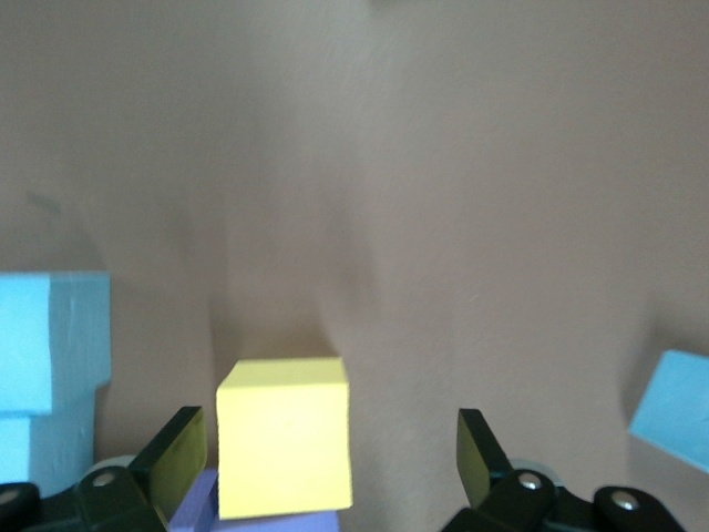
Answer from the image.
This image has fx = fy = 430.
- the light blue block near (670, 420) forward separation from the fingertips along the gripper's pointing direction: 9.1 cm
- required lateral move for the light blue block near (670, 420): right
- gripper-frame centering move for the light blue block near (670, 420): 19.9 cm to the right, then 3.7 cm down
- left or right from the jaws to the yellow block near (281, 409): left
